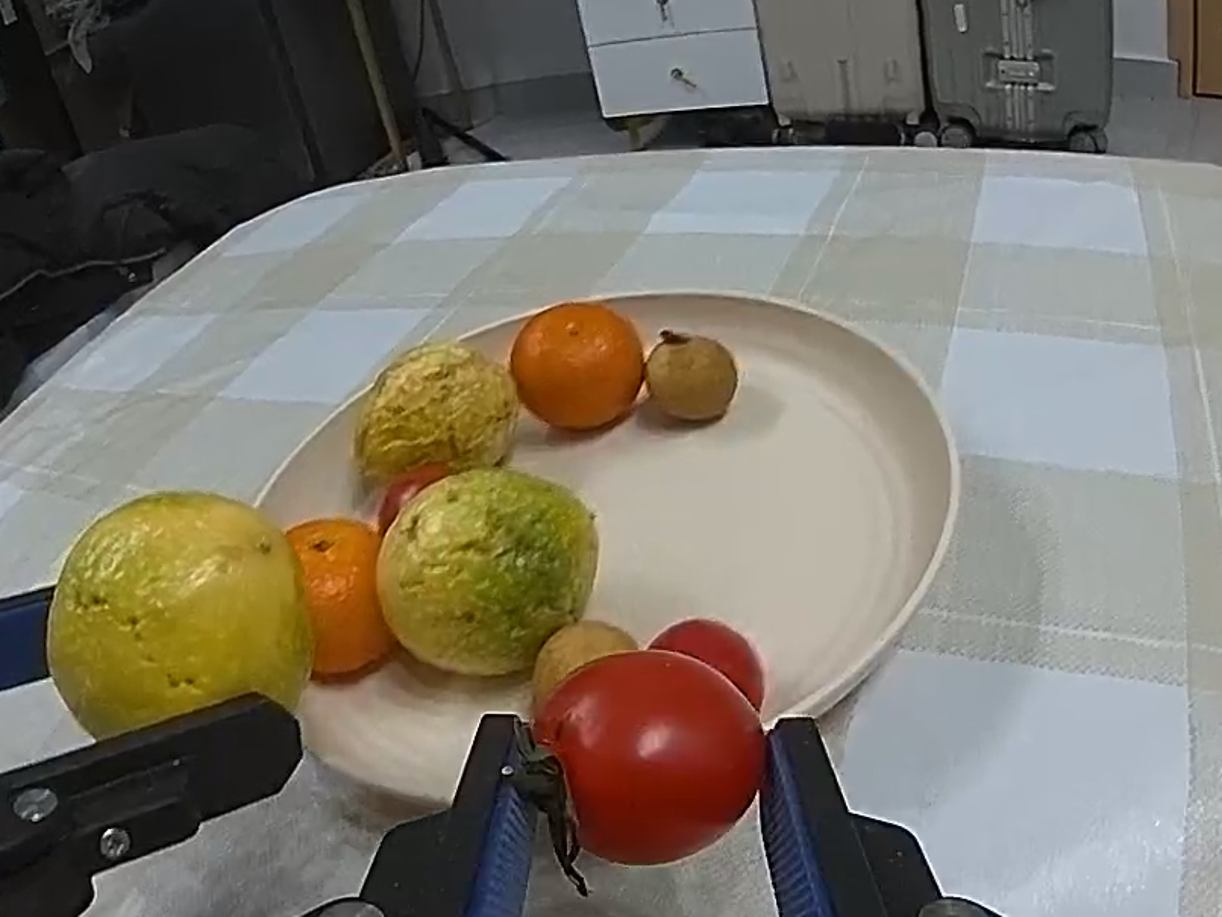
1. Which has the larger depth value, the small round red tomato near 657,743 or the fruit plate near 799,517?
the fruit plate
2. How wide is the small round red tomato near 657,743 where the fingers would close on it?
2.7 centimetres
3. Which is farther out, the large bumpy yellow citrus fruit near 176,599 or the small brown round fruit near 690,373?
the small brown round fruit
